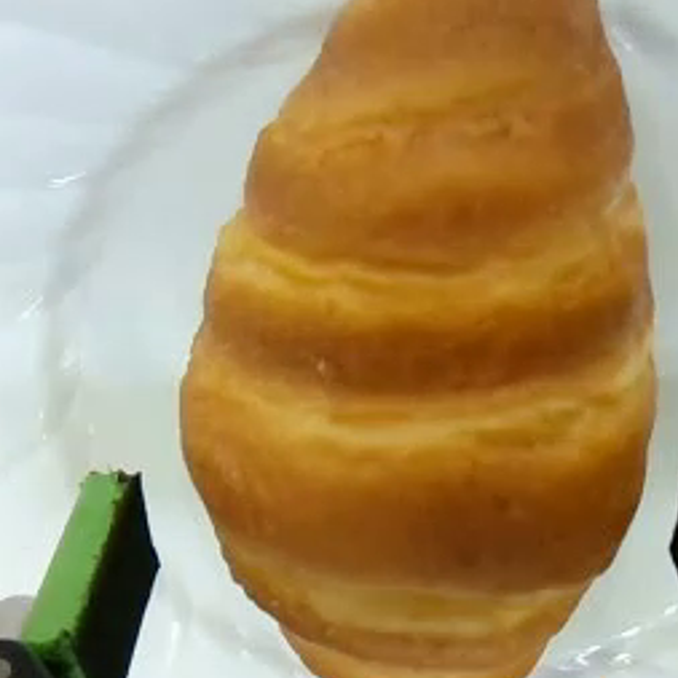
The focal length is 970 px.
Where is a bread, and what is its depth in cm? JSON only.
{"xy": [424, 314], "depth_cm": 11.5}
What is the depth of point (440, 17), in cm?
11.2
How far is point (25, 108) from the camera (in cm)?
13.9
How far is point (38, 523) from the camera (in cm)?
17.2
